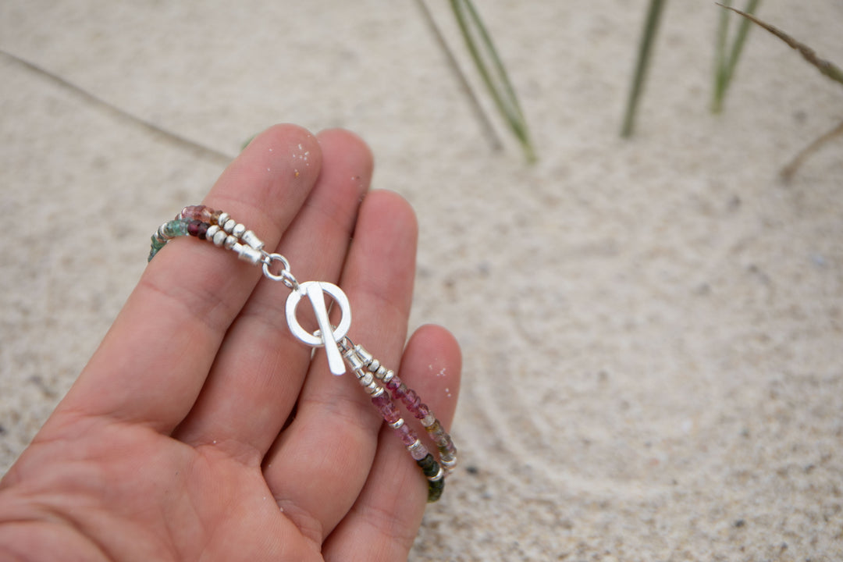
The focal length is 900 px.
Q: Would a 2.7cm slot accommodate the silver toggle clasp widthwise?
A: Yep.
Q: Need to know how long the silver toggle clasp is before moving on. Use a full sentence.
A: The actual length of the silver toggle clasp is close to 2.0cm.
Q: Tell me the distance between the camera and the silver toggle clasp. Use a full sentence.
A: The camera is separated from the silver toggle clasp by 18.1cm.
